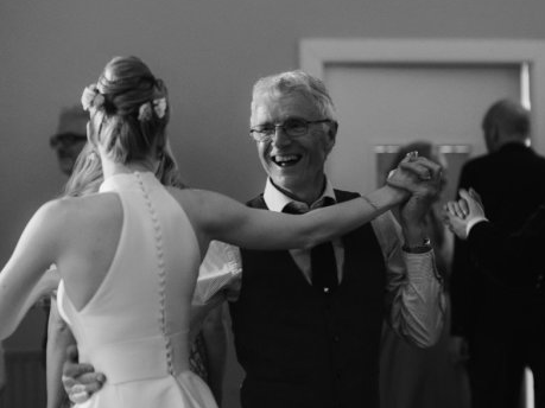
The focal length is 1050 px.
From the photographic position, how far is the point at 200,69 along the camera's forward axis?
190 inches

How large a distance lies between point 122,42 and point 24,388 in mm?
1627

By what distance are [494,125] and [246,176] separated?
3.70ft

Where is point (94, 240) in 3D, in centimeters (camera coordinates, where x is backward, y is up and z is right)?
(-194, -7, -33)

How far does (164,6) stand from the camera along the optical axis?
190 inches

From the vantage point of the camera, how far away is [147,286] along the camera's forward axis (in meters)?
1.98

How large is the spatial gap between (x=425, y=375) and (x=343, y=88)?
1394 millimetres

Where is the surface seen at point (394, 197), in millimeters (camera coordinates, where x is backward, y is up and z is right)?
(-2385, 15, 277)

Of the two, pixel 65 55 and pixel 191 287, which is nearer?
pixel 191 287

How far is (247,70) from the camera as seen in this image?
4833mm

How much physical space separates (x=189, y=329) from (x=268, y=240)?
273mm

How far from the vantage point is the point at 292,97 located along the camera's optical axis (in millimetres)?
2635

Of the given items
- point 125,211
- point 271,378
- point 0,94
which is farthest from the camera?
point 0,94

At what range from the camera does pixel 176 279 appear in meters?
2.01

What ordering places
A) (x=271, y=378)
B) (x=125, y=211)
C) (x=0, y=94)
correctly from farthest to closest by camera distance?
(x=0, y=94) → (x=271, y=378) → (x=125, y=211)

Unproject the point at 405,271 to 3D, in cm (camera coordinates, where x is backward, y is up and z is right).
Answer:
(-260, -17, 33)

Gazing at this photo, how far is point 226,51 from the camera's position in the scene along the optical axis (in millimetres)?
4834

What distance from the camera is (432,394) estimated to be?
16.0 ft

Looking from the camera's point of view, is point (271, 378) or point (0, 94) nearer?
point (271, 378)

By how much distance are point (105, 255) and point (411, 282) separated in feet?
2.86

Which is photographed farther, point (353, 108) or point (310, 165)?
point (353, 108)

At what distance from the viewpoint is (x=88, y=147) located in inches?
102

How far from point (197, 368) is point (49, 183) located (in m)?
2.10
